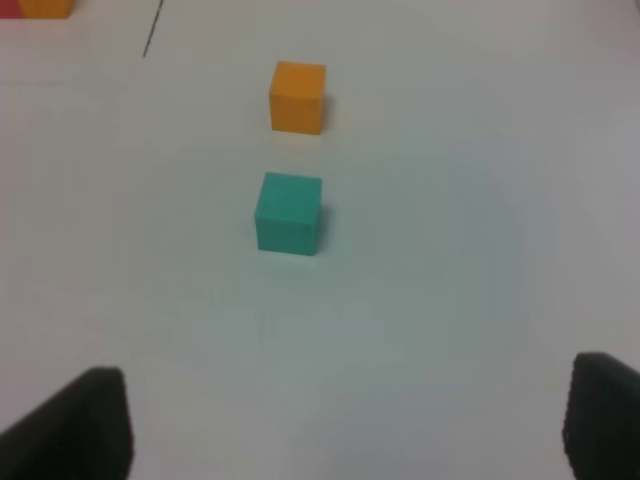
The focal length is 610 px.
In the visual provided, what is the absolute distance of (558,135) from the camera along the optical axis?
1.725ft

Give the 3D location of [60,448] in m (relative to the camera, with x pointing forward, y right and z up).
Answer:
(0.087, -0.037, -0.029)

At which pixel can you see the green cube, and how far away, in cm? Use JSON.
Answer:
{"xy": [288, 212], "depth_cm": 40.3}

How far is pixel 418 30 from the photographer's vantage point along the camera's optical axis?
612 millimetres

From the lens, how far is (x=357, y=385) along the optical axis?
1.213ft

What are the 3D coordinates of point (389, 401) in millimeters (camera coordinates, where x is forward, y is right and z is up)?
(365, 40, -96)

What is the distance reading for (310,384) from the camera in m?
0.369

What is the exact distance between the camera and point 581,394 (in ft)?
0.383

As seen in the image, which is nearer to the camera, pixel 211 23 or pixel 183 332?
pixel 183 332

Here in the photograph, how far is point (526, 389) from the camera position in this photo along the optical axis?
1.231ft

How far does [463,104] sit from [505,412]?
0.944 ft

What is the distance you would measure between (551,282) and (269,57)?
32.4 cm

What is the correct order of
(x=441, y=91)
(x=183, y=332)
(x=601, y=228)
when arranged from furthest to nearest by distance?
(x=441, y=91) > (x=601, y=228) > (x=183, y=332)

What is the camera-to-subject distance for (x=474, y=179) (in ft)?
1.598

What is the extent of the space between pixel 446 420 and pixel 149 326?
0.628 feet

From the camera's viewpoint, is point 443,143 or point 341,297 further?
point 443,143

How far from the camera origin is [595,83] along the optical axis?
0.576 metres

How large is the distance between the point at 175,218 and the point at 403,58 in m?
0.279
